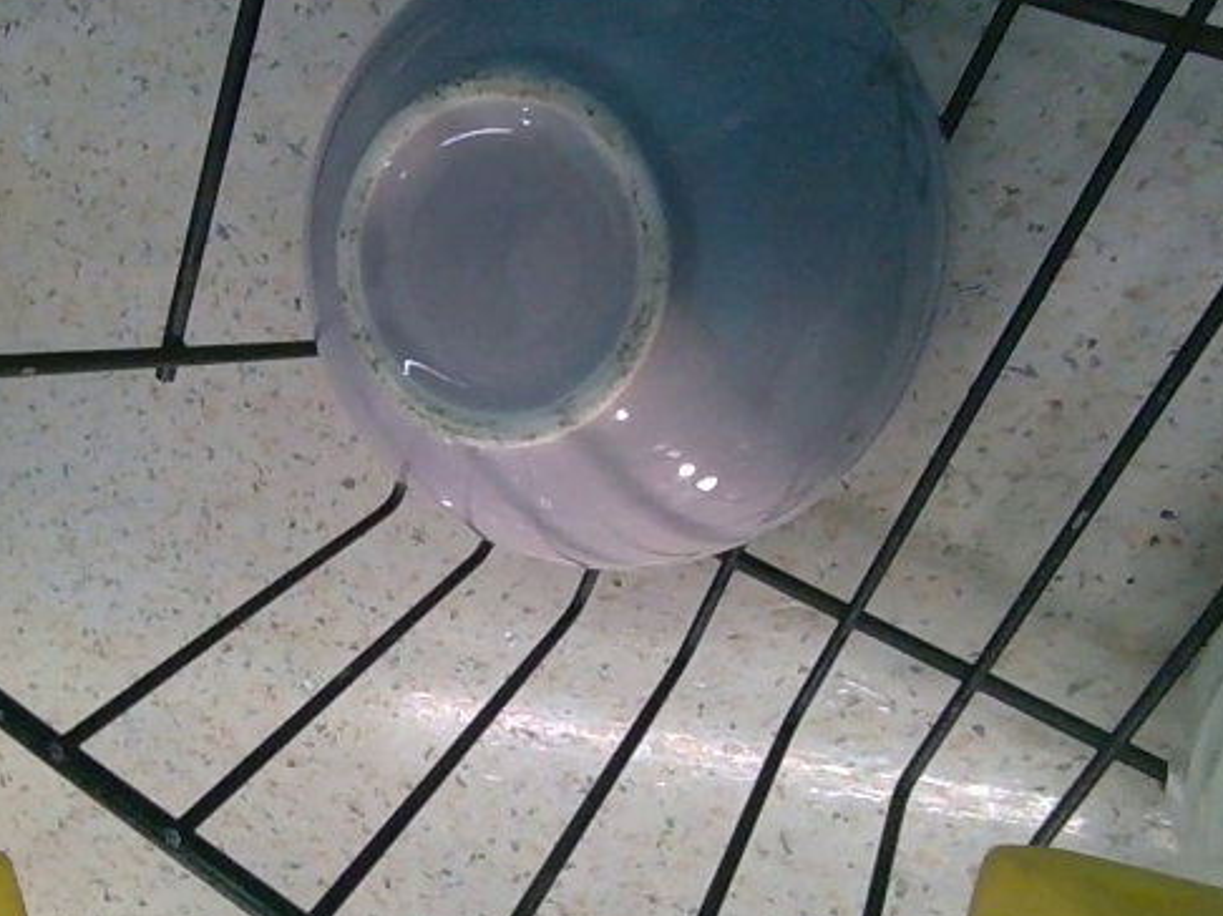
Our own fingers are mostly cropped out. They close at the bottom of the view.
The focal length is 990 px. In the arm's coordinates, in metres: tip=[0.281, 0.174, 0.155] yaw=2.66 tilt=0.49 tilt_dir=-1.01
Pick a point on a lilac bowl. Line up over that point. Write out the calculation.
Lilac bowl: at (640, 250)
Spot straight below the gripper: (759, 565)
Error right in the image ≈ -0.002 m
Error up in the image ≈ 0.062 m
Image right, in the arm's axes = (cos(yaw), sin(yaw)) = (cos(2.66), sin(2.66)) = (-0.886, 0.463)
Image up, in the arm's axes = (-sin(yaw), cos(yaw)) = (-0.463, -0.886)
Move = error right · image right + error up · image up = -0.002 · (-0.886, 0.463) + 0.062 · (-0.463, -0.886) = (-0.027, -0.056) m
New position = tip + move = (0.281, 0.174) + (-0.027, -0.056) = (0.254, 0.118) m
Length of the move = √((-0.027)² + (-0.056)²) = 0.062 m
Lined up to begin with (within 0.02 m)? 0.062 ≥ 0.02, so no
